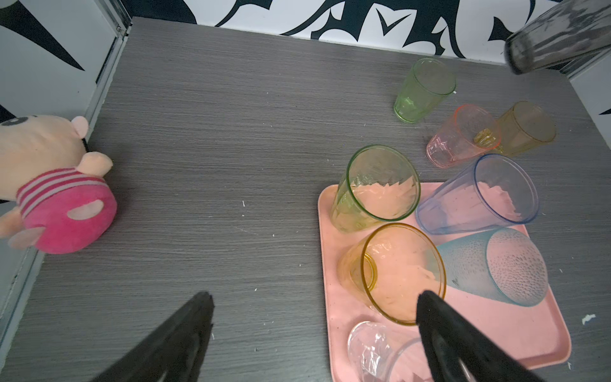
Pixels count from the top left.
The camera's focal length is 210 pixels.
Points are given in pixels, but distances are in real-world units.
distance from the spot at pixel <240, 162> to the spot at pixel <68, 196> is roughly 20.3cm
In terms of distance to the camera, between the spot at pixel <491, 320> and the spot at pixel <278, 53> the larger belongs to the spot at pixel <278, 53>.
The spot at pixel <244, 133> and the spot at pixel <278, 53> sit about 21.4cm from each other.
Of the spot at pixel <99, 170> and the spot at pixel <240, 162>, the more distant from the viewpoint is the spot at pixel <240, 162>.
